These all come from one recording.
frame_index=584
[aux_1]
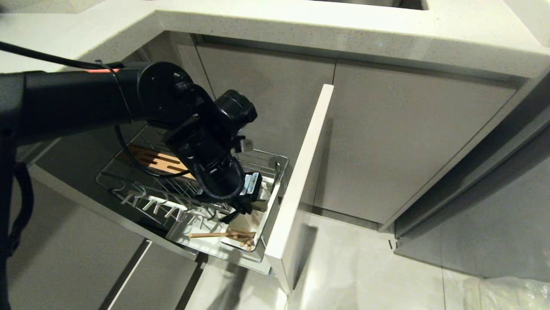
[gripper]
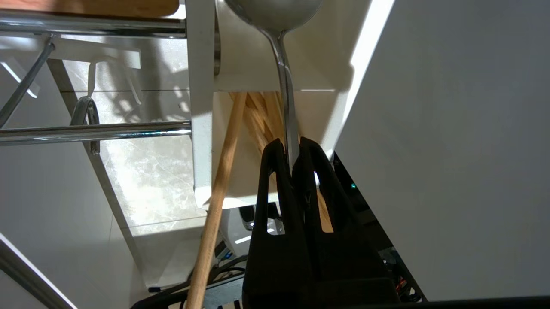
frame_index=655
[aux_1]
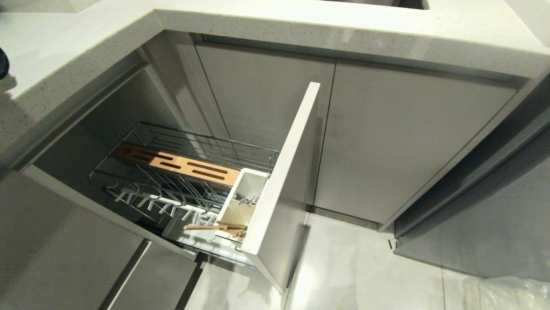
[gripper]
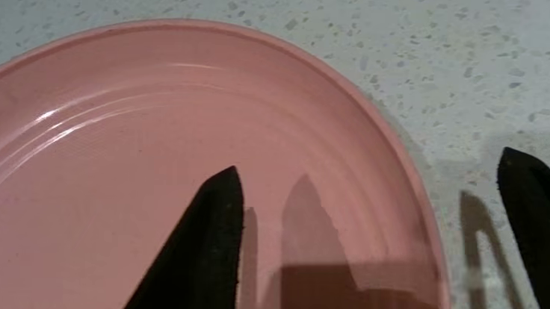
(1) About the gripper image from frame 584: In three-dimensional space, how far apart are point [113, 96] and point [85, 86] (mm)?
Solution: 69
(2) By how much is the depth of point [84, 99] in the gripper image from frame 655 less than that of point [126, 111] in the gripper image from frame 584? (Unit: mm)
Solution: 552
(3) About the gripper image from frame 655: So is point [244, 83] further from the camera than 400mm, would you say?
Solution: No
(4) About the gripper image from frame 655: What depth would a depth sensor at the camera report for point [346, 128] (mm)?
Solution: 159
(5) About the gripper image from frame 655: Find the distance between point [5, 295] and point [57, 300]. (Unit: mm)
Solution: 21
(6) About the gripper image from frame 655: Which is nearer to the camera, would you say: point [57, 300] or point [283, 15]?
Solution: point [57, 300]
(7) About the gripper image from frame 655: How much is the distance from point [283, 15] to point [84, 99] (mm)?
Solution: 86
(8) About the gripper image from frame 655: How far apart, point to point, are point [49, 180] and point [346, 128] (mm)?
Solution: 117
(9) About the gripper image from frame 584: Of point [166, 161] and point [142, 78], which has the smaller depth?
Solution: point [142, 78]
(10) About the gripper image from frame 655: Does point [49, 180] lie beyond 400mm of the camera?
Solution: No
